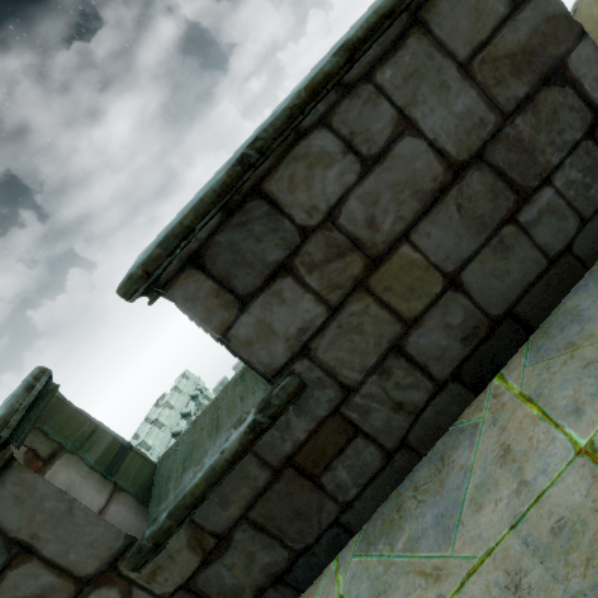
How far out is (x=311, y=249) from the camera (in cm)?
222

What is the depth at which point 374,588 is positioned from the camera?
6.84ft

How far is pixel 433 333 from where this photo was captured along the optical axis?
7.57 ft

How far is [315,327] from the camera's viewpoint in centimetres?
229

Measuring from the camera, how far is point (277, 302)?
7.40ft

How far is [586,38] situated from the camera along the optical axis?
2.11 meters

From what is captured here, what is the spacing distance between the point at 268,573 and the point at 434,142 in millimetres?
2229

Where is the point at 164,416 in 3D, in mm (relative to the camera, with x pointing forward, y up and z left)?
(35794, -8029, 8998)

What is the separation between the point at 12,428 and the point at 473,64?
265 centimetres

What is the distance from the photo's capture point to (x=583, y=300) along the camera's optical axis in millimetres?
2158

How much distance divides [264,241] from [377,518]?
1.46m

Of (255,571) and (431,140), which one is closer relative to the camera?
(431,140)

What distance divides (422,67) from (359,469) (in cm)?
194

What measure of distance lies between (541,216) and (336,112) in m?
1.12

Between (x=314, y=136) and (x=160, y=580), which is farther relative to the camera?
(x=160, y=580)

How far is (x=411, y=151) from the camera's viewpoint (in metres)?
2.15

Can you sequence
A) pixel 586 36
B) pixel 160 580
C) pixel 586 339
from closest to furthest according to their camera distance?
pixel 586 339
pixel 586 36
pixel 160 580

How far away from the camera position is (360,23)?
2081mm

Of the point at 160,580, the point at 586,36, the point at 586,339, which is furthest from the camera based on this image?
the point at 160,580

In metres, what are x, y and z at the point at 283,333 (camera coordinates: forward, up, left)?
(2.28, -0.15, 0.06)

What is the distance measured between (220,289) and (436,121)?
1.26 m

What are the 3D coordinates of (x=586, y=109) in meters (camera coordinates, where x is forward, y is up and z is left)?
(2.14, 0.94, -1.41)

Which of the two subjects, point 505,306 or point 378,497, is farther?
point 378,497
